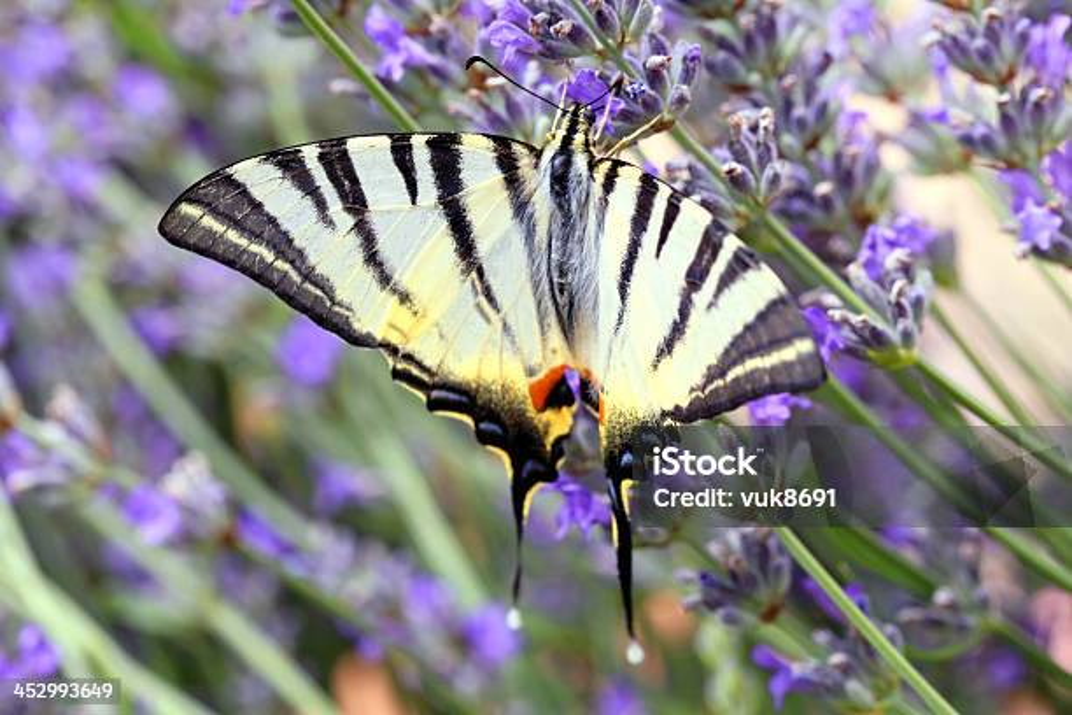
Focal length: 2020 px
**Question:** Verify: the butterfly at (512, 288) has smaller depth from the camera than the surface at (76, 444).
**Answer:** Yes.

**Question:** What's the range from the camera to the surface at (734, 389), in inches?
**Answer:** Estimated at 7 inches.

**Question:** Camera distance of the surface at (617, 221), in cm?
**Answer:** About 19 centimeters from the camera.

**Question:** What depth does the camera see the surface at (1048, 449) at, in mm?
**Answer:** About 196 millimeters.

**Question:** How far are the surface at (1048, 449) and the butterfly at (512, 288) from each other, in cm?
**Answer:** 5 centimeters

